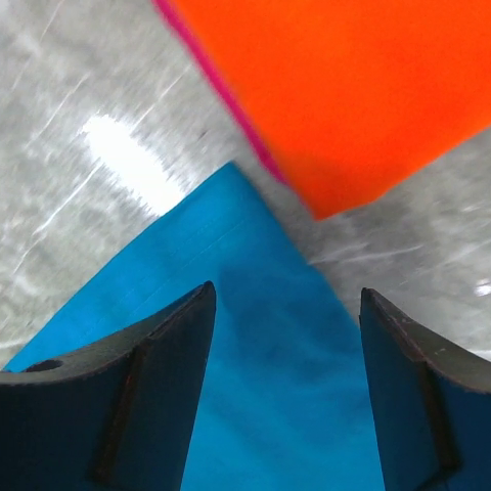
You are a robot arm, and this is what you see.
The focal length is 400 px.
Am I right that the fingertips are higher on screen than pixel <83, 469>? yes
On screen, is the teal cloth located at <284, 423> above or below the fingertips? below
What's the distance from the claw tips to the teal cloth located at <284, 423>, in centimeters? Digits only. 7.2
